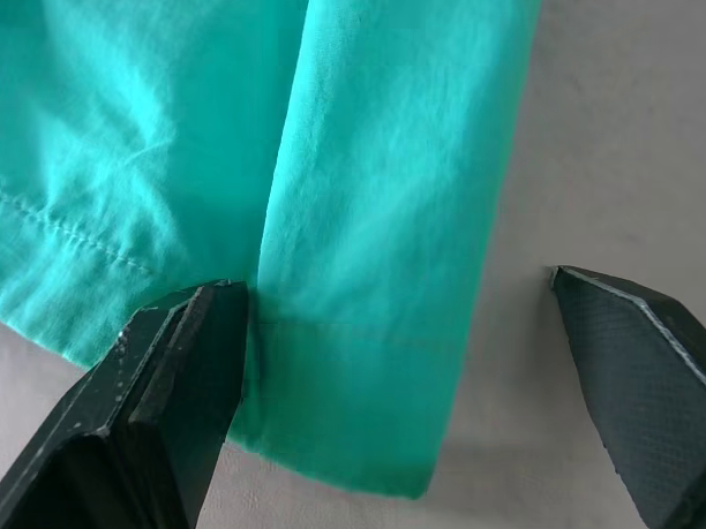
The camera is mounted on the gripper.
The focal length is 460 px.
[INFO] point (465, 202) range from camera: 3.5 in
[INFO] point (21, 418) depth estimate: 3.9 in
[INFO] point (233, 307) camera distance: 3.3 in
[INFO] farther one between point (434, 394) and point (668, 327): point (434, 394)
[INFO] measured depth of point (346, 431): 3.5 in
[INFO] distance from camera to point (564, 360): 3.8 in
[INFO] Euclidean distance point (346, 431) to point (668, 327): 2.3 in
